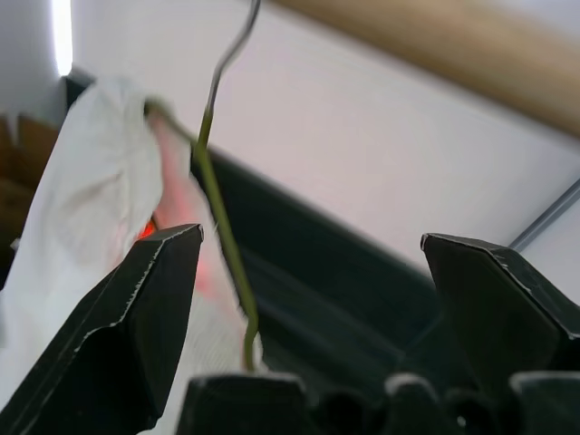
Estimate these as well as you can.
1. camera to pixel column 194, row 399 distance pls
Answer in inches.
1.9 in
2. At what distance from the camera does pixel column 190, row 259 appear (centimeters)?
10.1 cm
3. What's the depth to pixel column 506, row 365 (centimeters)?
6.9 cm
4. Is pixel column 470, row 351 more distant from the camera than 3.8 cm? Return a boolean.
True
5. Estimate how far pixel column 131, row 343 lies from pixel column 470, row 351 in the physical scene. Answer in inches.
2.8 in
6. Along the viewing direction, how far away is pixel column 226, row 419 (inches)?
1.8 in
